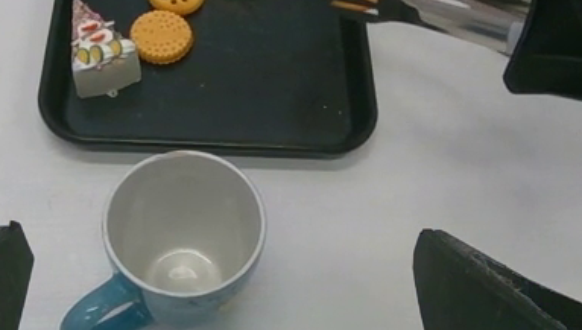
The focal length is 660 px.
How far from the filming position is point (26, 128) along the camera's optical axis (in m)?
0.453

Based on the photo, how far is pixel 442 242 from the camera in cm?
13.5

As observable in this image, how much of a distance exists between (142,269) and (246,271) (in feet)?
0.336

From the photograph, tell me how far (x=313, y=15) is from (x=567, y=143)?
0.730 feet

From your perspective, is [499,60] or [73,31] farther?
[499,60]

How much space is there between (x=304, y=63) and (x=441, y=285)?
40.2cm

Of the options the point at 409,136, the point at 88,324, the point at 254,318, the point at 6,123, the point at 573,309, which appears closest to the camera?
the point at 573,309

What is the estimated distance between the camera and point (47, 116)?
443 millimetres

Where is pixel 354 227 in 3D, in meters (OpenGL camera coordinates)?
(0.043, -0.043, -0.458)

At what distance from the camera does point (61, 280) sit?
406 mm

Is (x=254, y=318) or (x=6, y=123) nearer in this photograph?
(x=254, y=318)

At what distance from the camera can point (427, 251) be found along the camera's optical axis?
143mm

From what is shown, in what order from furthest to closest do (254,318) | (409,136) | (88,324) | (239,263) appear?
(409,136), (254,318), (239,263), (88,324)

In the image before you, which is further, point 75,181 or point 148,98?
point 148,98

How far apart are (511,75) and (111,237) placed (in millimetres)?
228

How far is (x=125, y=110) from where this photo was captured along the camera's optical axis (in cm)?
47.3

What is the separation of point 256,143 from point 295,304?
116 millimetres

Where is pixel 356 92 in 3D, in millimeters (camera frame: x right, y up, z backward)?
(49, 55, -509)

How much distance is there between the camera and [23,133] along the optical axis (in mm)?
451

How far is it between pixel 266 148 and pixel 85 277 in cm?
15.0

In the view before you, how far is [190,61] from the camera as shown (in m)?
0.503

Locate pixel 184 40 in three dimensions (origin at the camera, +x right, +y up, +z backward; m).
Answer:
(-0.082, 0.095, -0.499)

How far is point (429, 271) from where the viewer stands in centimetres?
14.2
